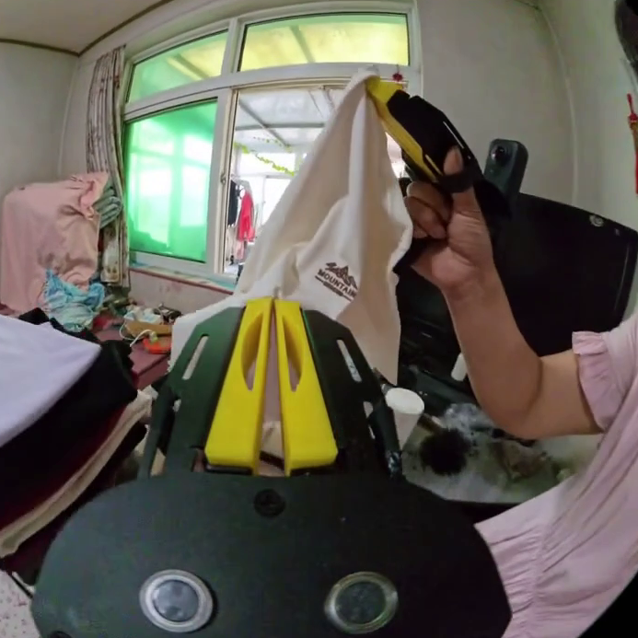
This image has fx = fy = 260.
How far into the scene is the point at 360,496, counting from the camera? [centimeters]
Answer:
5.1
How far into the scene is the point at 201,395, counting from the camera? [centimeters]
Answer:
7.2
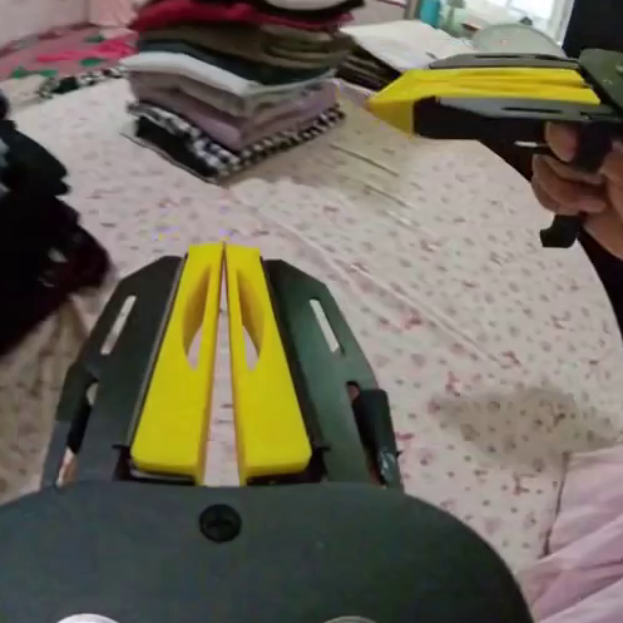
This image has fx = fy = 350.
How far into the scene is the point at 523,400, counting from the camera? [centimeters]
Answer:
35.9
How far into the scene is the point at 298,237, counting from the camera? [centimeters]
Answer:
44.4
